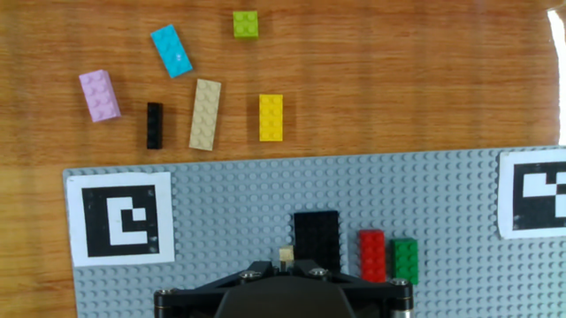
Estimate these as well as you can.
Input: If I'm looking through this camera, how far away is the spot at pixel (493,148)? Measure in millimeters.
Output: 292 millimeters or so.
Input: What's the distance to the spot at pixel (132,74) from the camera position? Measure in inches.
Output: 10.9 inches from the camera.
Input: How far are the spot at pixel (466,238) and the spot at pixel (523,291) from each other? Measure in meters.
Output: Roughly 0.063 meters.
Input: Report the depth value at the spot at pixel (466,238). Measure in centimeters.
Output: Close to 29.8 centimeters.
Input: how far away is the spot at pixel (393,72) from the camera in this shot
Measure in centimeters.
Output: Roughly 28.4 centimeters.
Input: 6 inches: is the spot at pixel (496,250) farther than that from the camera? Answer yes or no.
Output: Yes.
